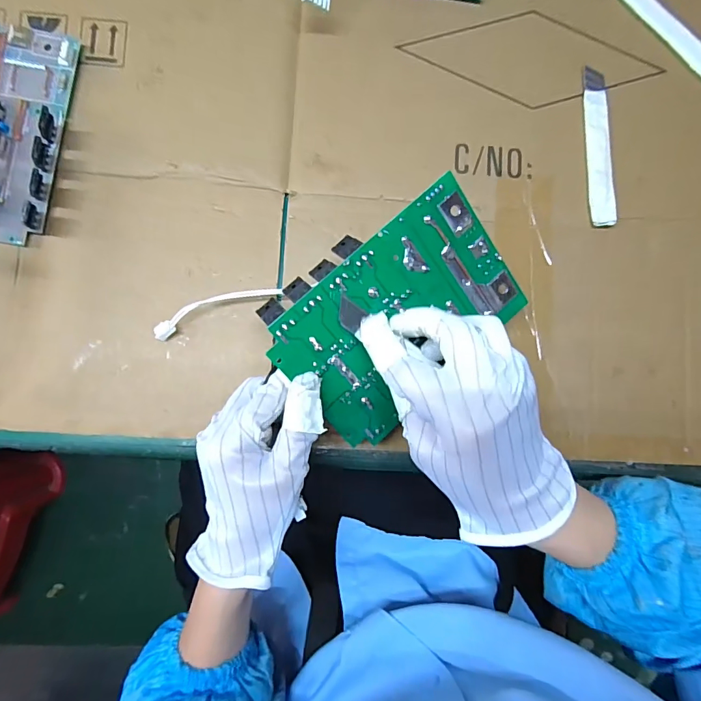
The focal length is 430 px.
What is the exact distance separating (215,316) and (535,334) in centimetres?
25.4

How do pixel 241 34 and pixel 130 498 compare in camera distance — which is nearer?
pixel 241 34

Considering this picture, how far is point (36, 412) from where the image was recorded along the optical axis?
314 mm

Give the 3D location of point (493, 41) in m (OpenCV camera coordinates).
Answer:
(0.121, -0.262, 0.363)

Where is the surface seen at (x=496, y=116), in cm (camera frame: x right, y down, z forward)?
(12.3, -19.6, 35.7)

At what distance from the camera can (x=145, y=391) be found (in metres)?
0.321

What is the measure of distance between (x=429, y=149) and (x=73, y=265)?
294mm

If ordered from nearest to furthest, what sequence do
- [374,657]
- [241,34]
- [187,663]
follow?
1. [187,663]
2. [374,657]
3. [241,34]

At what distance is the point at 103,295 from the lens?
327mm

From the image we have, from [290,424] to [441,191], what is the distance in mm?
177

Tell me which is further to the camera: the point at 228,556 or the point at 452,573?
the point at 452,573

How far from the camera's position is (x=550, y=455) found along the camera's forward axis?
0.851 feet

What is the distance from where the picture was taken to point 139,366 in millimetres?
321

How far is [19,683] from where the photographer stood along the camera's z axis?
1.076m

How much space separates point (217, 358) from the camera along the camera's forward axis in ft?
1.087

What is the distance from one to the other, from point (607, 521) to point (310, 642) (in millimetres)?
256

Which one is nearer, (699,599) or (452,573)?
(699,599)

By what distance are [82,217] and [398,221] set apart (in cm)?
24.6

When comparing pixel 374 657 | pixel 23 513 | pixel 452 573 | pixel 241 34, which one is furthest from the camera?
pixel 23 513

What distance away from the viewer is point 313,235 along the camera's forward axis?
0.341 metres

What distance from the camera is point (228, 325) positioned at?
1.095 ft

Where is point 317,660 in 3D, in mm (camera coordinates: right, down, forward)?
(-25, 244, 333)

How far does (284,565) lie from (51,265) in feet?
1.139
